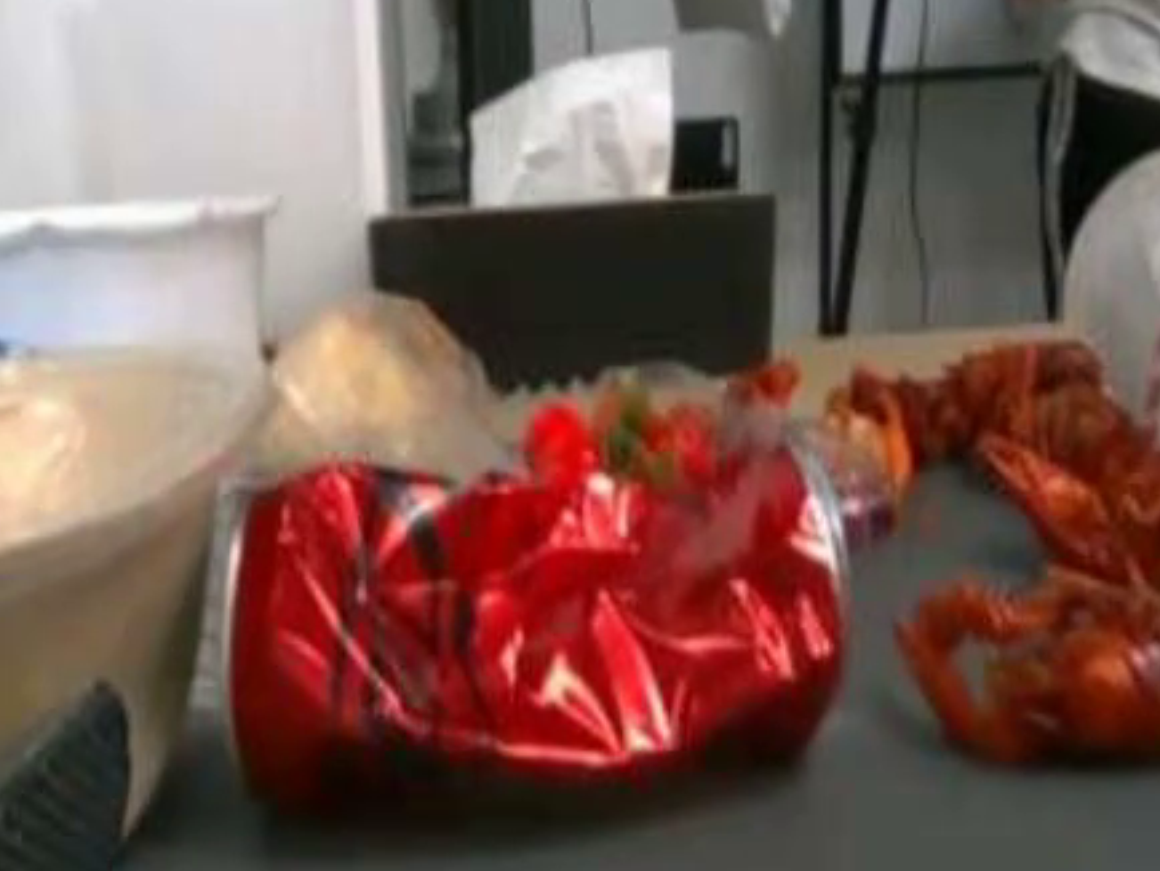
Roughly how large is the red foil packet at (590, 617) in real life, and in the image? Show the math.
Actual size ≈ 12.6 cm
Opposite edges: (225, 647), (843, 597)
Size in pixels = √((843 - 225)² + (647 - 597)²) = 620 px
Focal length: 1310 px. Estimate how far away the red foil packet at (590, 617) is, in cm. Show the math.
Depth = focal length · actual size / size in pixels = 1310 · 12.6 / 620 = 26.6 cm
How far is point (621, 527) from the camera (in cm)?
30.2
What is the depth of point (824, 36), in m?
2.488
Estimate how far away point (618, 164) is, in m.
0.752
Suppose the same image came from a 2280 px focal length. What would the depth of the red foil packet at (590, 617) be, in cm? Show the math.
Depth = focal length · actual size / size in pixels = 2280 · 12.6 / 620 = 46.3 cm
